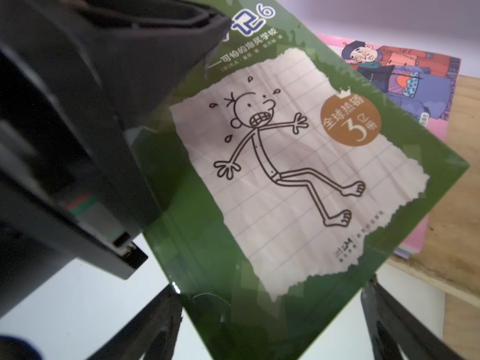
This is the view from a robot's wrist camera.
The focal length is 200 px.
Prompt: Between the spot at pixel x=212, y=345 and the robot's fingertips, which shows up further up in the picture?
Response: The robot's fingertips are further up in the picture.

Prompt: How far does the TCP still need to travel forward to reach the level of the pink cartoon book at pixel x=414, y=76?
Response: Along the tool axis, the pink cartoon book at pixel x=414, y=76 sits beyond the tool tip by 11.7 centimeters.

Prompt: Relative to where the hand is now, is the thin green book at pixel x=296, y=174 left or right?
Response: Relative to the gripper, the thin green book at pixel x=296, y=174 is on the right.

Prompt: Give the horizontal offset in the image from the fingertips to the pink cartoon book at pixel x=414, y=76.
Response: In the left-right direction, the pink cartoon book at pixel x=414, y=76 is displaced from the claw by 11.5 centimeters to the right.

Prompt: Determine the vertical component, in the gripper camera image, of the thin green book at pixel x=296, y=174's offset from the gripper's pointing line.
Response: In the gripper's frame, the thin green book at pixel x=296, y=174 sits relative to its pointing line, up or down, at 4.1 centimeters up.

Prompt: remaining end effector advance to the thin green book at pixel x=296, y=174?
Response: The along-axis distance from the fingertips to the thin green book at pixel x=296, y=174 works out to 3.4 centimeters.

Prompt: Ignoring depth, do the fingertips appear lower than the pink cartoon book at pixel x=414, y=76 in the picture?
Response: Yes.

